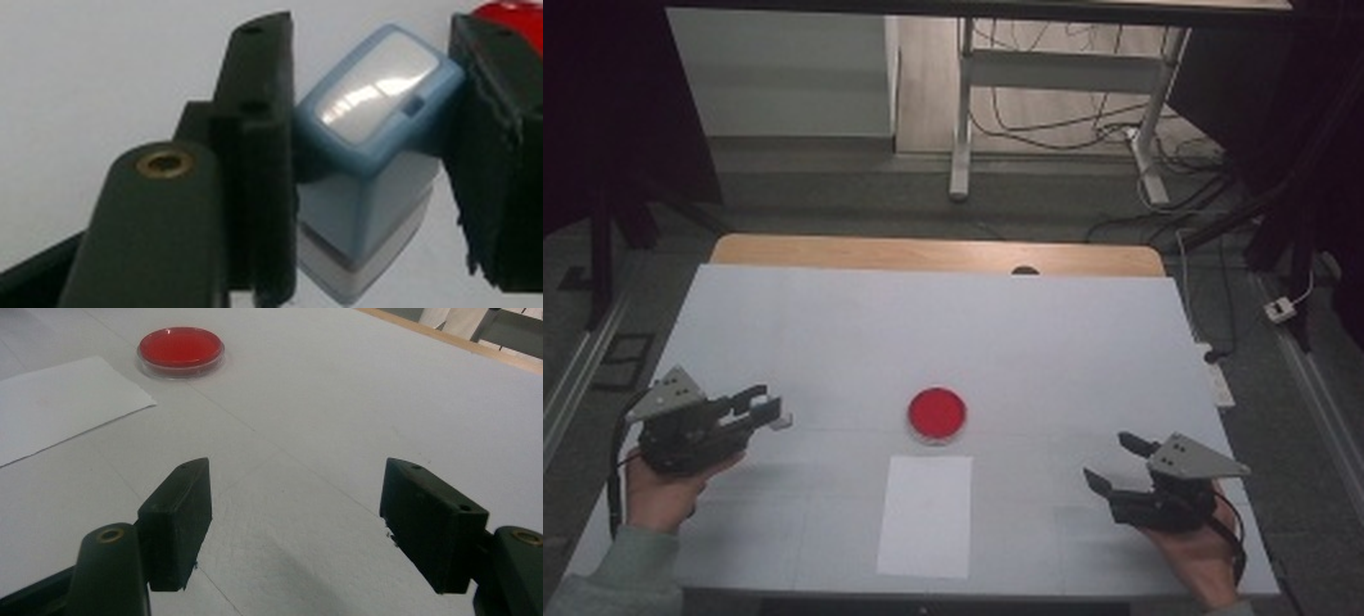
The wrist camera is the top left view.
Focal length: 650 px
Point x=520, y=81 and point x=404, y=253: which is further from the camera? point x=404, y=253
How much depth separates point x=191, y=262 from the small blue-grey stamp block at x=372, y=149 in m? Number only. 0.031
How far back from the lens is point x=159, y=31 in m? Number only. 0.291
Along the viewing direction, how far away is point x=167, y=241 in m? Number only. 0.066
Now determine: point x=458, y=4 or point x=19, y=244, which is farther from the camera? point x=458, y=4
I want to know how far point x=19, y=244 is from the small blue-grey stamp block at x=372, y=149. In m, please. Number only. 0.157
